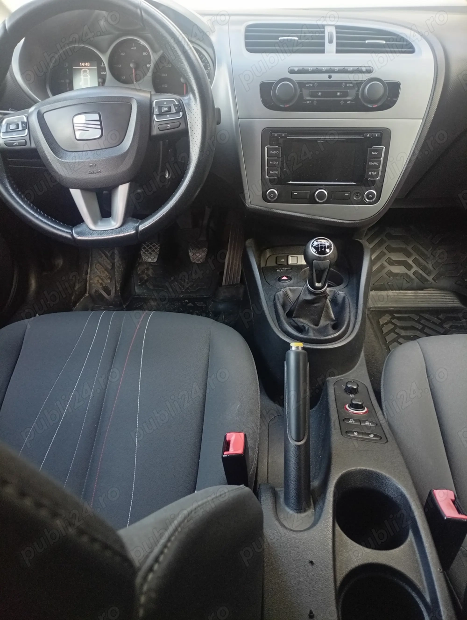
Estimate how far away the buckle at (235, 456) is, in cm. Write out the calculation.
Edges: (233, 432), (236, 485)
Physical size ≈ 7.6 cm
Apparent size = √((236 - 233)² + (485 - 432)²) = 53 px
Focal length ≈ 480 px
Distance from the camera = focal length · physical size / apparent size = 480 · 7.6 / 53 = 68.8 cm
